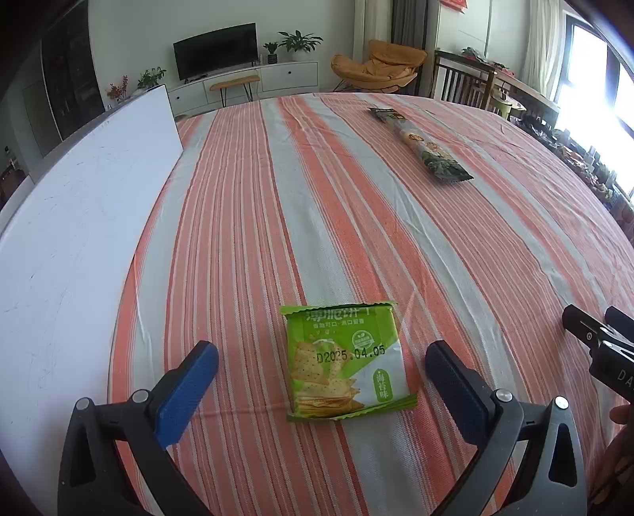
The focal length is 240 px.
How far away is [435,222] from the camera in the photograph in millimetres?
170

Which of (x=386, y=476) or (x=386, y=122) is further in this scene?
(x=386, y=122)

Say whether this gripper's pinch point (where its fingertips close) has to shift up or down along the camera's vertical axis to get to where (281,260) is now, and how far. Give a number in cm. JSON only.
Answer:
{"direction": "up", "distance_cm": 4.2}

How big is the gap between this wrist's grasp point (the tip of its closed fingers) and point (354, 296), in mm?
29

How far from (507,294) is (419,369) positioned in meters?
0.089

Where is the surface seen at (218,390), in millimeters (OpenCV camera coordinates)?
(-50, 58, 102)

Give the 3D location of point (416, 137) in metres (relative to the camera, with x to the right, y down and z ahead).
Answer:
(0.111, -0.155, 0.235)

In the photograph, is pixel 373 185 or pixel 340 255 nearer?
pixel 340 255

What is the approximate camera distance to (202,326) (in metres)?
0.122

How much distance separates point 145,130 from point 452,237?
10.97 inches

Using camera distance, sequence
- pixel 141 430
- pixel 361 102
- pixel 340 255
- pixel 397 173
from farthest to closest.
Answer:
pixel 361 102 → pixel 397 173 → pixel 340 255 → pixel 141 430

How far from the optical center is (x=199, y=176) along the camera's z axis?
0.699ft

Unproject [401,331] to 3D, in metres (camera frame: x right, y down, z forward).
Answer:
(0.042, 0.031, 0.120)

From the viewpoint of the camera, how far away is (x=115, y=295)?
12.5 centimetres

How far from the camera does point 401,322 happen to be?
0.404 feet

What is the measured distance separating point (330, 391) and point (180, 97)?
289.2 centimetres

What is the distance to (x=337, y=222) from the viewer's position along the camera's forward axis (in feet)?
0.550

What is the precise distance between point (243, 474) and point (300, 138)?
0.996ft

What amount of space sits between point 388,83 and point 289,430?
2.039 metres

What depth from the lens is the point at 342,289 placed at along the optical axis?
0.136 meters

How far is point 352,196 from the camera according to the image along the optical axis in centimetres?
18.6

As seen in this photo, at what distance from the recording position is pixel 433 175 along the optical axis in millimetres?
212

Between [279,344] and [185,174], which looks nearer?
[279,344]

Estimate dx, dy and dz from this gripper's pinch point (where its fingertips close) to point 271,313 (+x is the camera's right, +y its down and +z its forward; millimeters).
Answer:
(-26, -13, -3)

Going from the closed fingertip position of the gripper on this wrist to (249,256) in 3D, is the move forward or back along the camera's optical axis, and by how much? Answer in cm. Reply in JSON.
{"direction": "forward", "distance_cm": 2.0}

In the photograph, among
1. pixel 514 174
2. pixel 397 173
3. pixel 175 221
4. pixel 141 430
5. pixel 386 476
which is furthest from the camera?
pixel 514 174

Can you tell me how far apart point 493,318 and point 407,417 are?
82 millimetres
